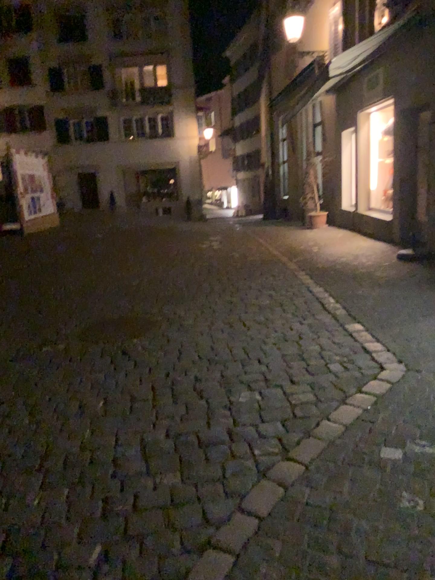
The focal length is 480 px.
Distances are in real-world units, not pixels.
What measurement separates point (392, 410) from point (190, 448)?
116 centimetres

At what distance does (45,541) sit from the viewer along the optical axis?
1957mm

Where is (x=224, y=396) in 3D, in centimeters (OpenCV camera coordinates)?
(5, 72, 307)

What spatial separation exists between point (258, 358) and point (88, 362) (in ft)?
4.35

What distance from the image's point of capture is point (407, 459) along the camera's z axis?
2252mm

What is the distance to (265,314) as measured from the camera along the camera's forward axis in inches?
183

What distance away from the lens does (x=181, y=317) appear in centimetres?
473

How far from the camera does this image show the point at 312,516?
1.95m

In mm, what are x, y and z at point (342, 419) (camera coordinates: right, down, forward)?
(703, 758, 2682)

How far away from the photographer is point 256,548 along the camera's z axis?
72.0 inches

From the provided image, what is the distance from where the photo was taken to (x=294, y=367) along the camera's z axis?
3428 millimetres

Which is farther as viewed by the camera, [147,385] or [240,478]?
[147,385]

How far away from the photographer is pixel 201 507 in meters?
2.08

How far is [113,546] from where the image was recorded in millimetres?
1912

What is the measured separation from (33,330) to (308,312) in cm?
265

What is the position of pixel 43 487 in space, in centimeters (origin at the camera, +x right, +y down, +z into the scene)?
(-83, 98, 230)

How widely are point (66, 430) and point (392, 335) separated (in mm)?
2549

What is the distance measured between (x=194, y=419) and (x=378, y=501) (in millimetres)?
1148

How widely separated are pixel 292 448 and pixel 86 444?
3.68ft
